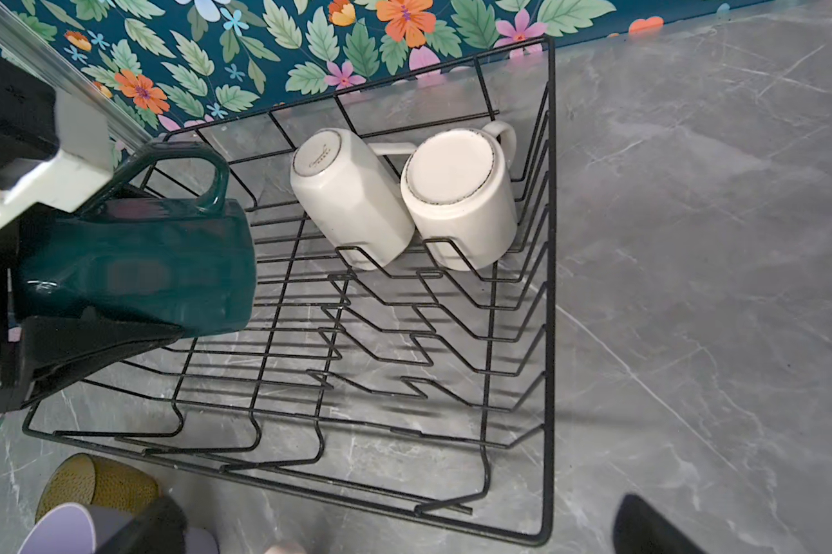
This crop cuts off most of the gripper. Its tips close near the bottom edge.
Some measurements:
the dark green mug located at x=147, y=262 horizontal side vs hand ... left
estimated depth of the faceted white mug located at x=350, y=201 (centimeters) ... 34.9
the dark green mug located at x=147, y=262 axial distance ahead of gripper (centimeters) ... 12.8
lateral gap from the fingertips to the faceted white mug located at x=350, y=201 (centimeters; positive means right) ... -3.0
